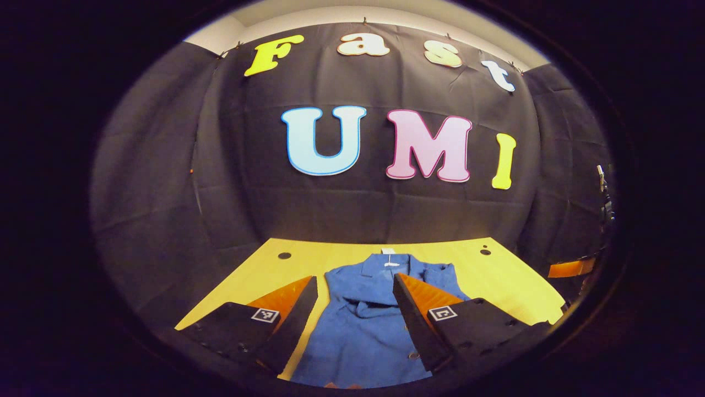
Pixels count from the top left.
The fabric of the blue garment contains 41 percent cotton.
Prompt: Tell me: the surface at x=416, y=312 or the surface at x=378, y=258, which is nearer the camera?
Response: Depth-wise, of the surface at x=416, y=312 and the surface at x=378, y=258, the nearer is the surface at x=416, y=312.

Prompt: I'd like the distance from the camera to the surface at x=293, y=95.
Response: The surface at x=293, y=95 appears at a camera distance of 58.1 centimetres.

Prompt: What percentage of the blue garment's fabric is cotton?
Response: The fabric of the blue garment is 41 percent cotton.

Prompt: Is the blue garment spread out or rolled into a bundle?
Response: The blue garment is spread out.

Prompt: Given 200 centimetres, is the surface at x=221, y=203 nearer the camera than that? Write 1 for yes and 0 for no.
Response: 1

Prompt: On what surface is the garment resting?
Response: A yellowish tabletop

Prompt: Let me know the depth of the blue garment near x=366, y=320.
Response: The range from the camera to the blue garment near x=366, y=320 is 32.6 centimetres.

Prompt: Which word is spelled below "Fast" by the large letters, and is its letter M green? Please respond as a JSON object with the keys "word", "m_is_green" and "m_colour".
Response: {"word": "UMI", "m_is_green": false, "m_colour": "pink"}

